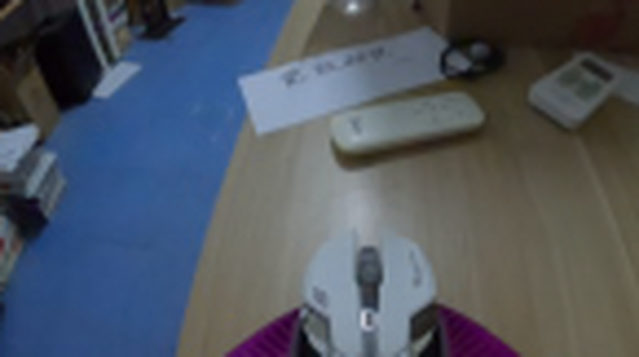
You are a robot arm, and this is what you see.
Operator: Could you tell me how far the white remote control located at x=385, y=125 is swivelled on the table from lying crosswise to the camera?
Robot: 11 degrees
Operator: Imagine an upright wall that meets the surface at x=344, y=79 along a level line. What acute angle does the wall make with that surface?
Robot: 90 degrees
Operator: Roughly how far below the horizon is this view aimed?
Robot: 48 degrees
